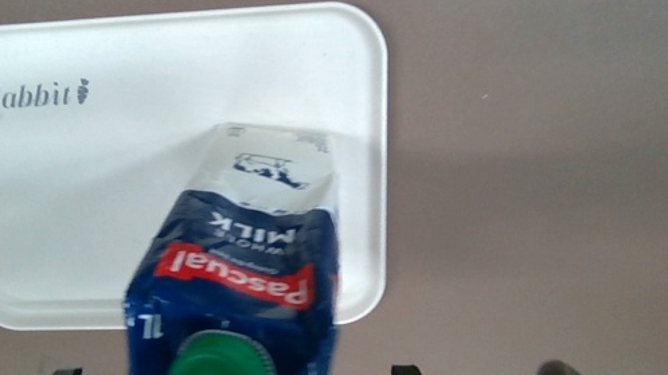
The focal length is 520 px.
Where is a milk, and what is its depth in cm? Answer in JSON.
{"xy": [230, 360], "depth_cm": 15.6}
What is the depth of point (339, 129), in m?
0.329
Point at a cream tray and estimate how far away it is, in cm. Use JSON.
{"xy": [42, 186], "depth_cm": 35.2}
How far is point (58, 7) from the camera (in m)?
0.318
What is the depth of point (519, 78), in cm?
31.9
